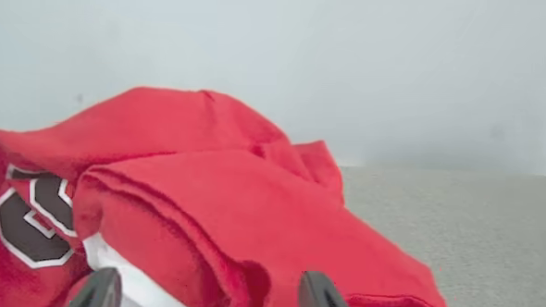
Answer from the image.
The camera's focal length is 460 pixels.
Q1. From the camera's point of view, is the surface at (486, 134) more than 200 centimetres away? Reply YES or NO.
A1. NO

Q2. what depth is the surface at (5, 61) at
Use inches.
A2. Roughly 18.1 inches

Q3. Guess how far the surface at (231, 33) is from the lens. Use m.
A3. Roughly 0.524 metres

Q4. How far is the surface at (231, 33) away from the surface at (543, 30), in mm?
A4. Roughly 404 millimetres

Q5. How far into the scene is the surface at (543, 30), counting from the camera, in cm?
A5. Roughly 64.8 centimetres

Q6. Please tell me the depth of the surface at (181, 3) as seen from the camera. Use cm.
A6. Roughly 48.7 centimetres

